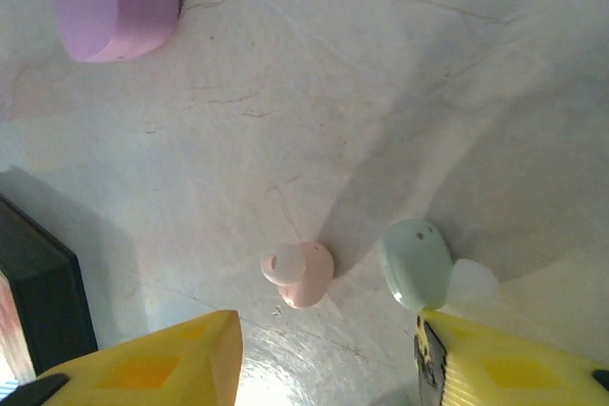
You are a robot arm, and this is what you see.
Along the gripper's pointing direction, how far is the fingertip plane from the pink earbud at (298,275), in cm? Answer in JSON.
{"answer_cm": 2.2}
